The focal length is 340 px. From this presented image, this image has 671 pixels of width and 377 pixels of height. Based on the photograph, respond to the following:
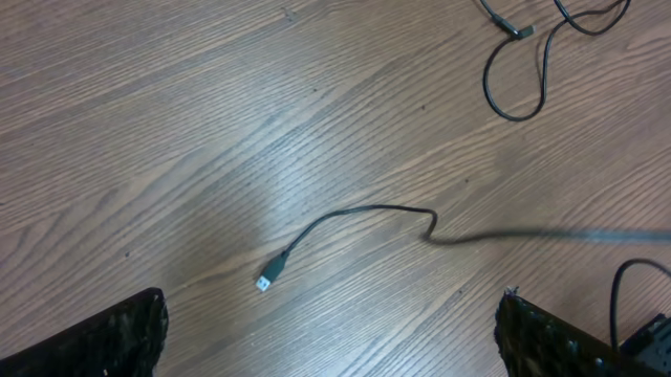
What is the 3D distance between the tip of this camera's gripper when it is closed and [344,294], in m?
0.311

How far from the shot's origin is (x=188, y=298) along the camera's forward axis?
357 mm

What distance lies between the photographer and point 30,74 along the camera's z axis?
335 mm

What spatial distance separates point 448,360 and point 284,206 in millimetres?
277

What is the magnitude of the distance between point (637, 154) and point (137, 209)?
2.196 feet

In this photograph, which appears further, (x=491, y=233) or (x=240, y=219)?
(x=491, y=233)

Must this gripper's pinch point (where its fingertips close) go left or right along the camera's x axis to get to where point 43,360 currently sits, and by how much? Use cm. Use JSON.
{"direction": "left", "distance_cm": 4.9}

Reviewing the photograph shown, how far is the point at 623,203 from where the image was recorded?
0.487 meters

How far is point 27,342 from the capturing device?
325 millimetres

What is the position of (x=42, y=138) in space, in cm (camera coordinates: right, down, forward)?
(-29.2, -5.0, 33.5)

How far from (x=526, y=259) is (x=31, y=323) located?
56.1cm

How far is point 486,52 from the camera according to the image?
0.449 metres

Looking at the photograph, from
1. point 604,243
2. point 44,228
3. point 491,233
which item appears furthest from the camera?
point 604,243

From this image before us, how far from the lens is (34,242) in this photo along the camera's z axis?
0.330m

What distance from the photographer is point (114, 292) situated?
1.124ft

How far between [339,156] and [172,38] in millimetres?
222

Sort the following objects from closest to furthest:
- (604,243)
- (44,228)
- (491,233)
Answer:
(44,228), (491,233), (604,243)

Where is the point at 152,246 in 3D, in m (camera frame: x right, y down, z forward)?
(-0.191, 0.060, 0.352)

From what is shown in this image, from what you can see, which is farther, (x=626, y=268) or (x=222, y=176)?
(x=626, y=268)

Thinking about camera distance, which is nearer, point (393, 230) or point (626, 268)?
point (393, 230)

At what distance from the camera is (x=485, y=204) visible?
438mm

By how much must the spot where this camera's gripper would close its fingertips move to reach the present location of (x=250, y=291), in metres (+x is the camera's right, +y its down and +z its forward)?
(-0.094, 0.078, 0.276)

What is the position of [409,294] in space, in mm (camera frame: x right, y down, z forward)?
(87, 128, 411)

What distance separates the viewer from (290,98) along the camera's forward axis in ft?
1.279

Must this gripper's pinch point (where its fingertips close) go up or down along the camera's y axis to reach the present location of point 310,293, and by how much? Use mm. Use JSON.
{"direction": "down", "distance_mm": 85}

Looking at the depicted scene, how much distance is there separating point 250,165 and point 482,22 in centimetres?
35.7

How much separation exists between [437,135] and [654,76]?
37.7 cm
